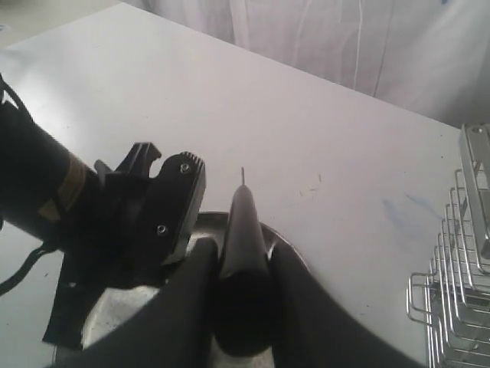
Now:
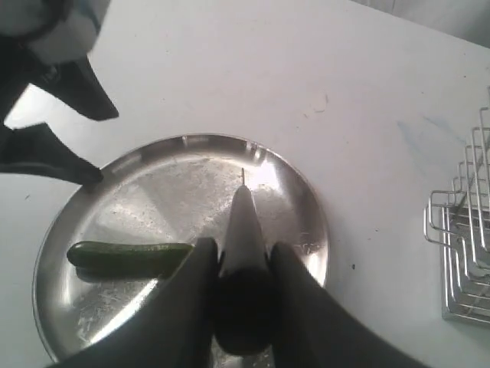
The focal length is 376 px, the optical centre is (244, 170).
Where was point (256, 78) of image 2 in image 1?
[256, 157]
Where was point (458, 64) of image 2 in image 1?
[436, 146]
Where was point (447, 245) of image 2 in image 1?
[429, 324]
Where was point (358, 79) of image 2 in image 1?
[347, 159]
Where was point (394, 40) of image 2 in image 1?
[378, 122]
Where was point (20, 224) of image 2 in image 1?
[41, 299]
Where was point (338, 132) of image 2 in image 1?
[330, 209]
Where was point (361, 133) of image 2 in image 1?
[351, 210]
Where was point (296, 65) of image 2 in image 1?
[292, 145]
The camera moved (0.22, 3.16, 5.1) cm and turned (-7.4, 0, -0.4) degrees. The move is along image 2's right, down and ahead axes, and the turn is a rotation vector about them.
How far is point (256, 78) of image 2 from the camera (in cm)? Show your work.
Match in image 1: (256, 157)
Lens distortion: small
Corrected for the turn = (256, 157) rotated by (7.4, 0, 0.4) degrees = (256, 108)
Parallax in y = 108 - 78 = 30 px
Pixels from centre = 108 - 170 = -62 px
Depth = (focal length × move down - pixels from centre × move ahead) / parallax = (376 × 3.16 - (-62) × 5.1) / 30 = (1188.16 - (-316.2)) / 30 = 1504.36 / 30 = 50.1 cm
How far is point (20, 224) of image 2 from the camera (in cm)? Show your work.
Match in image 1: (41, 299)
Lens distortion: small
Corrected for the turn = (41, 299) rotated by (7.4, 0, 0.4) degrees = (47, 245)
Parallax in x = 47 - 20 = 27 px
Pixels from centre = 47 - 244 = -197 px
Depth = (focal length × move right - pixels from centre × move ahead) / parallax = (376 × 0.22 - (-197) × 5.1) / 27 = (82.72 - (-1004.7)) / 27 = 1087.42 / 27 = 40.3 cm
